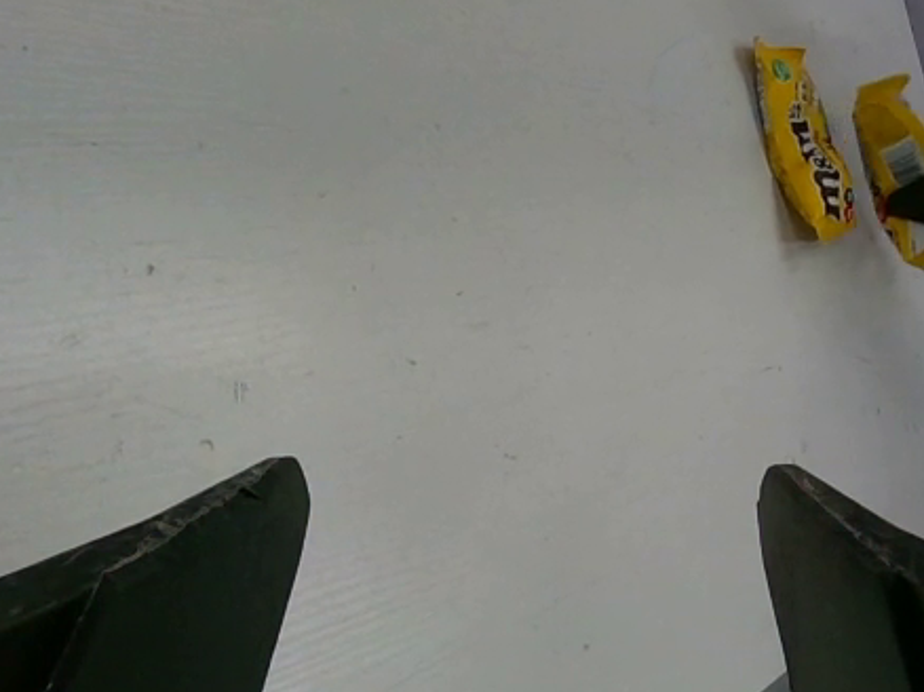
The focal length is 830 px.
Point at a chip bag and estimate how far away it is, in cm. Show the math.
Position in the image: (811, 169)
Endpoints: (764, 45), (834, 238)
Apparent size = sqrt((834 - 764)^2 + (238 - 45)^2) = 205 px
Real size ≈ 12.3 cm
Distance = focal length * real size / apparent size = 830 * 12.3 / 205 = 49.8 cm
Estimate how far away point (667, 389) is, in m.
0.41
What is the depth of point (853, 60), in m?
0.61
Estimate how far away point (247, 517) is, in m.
0.12
